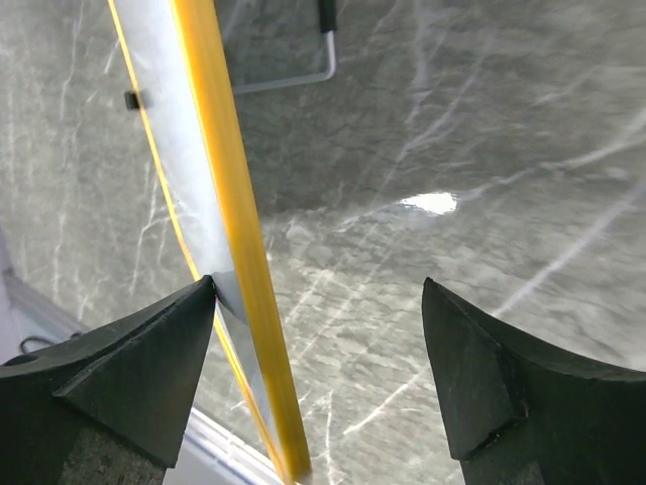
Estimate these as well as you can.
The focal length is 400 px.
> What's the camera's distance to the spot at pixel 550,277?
About 22.4 centimetres
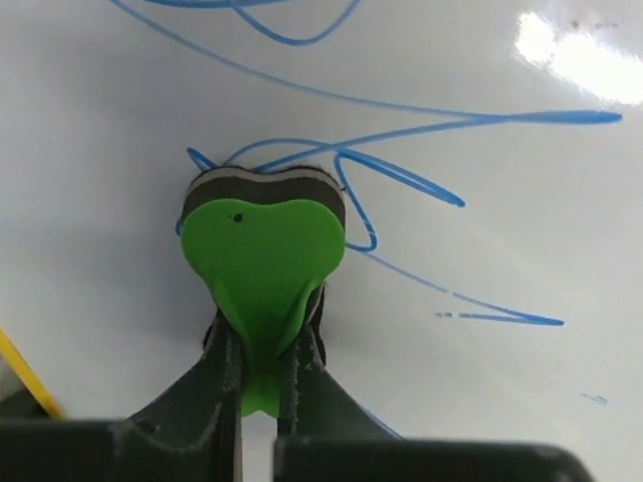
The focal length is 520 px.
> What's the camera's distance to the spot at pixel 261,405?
About 13.8 centimetres
